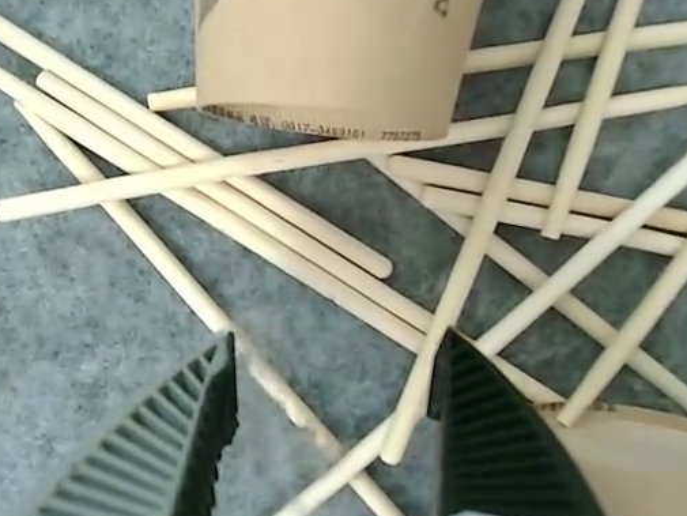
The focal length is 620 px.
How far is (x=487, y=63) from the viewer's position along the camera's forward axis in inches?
5.88

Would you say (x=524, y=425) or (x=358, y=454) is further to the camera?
(x=358, y=454)

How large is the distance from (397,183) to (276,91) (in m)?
0.058

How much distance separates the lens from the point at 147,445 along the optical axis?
95 millimetres

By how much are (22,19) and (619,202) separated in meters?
0.148

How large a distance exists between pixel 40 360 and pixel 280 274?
6.4 cm

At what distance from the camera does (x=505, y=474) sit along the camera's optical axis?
0.091 m

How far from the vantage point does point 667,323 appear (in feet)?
0.543

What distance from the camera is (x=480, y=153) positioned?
6.11 inches

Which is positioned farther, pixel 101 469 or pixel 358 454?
pixel 358 454

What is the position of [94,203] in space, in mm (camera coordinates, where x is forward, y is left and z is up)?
(142, 58, 13)

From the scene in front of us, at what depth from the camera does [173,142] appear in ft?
0.475

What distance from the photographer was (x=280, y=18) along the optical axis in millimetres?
98

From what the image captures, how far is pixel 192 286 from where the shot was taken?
0.488ft

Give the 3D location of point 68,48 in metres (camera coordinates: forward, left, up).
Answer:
(0.144, 0.065, 0.050)

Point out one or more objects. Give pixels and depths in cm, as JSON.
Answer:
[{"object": "chopsticks", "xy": [279, 241], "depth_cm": 15.0}, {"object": "cup", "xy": [335, 31], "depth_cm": 9.7}]

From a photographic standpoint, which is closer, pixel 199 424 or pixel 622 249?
pixel 199 424

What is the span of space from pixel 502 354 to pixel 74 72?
0.125 m
